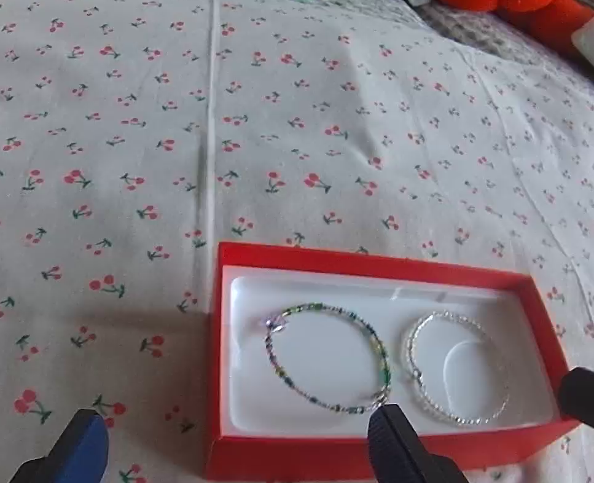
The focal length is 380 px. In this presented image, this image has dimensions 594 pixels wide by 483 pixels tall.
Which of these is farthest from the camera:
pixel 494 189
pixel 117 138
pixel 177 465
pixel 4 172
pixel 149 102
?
pixel 494 189

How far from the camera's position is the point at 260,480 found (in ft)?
0.587

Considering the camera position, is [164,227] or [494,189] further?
[494,189]

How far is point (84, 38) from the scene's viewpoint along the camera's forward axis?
34.0 cm

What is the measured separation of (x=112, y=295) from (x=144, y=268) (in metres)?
0.024

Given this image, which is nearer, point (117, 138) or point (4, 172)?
point (4, 172)

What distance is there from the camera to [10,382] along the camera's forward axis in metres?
0.171

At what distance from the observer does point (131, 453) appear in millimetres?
171

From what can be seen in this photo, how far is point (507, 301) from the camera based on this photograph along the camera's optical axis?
0.238 metres

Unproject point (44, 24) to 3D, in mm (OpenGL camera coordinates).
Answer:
(-222, 208, -334)

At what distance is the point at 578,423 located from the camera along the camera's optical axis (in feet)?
0.587

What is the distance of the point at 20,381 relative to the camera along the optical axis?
0.173 metres

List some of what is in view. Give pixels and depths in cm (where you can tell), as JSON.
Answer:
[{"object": "bedspread", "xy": [56, 181], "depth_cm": 25.7}, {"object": "green-beaded bracelet", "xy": [327, 357]}, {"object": "clear-beaded bracelet", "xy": [456, 366]}, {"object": "red box", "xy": [359, 454]}]

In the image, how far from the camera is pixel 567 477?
0.208m

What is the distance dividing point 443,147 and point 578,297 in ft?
0.576

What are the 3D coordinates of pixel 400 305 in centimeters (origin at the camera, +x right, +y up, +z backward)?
(5.3, -3.1, -22.4)

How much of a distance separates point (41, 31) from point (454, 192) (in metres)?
0.384

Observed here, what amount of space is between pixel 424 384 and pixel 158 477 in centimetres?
12.7
